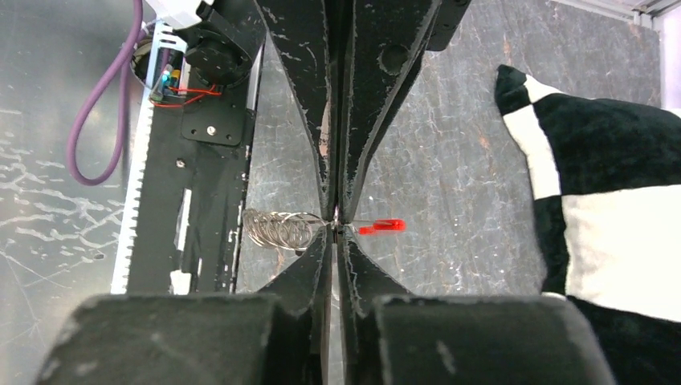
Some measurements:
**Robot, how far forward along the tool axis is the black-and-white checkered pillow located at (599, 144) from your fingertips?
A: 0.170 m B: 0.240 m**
B: 0.240 m

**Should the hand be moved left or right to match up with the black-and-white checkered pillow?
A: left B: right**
B: right

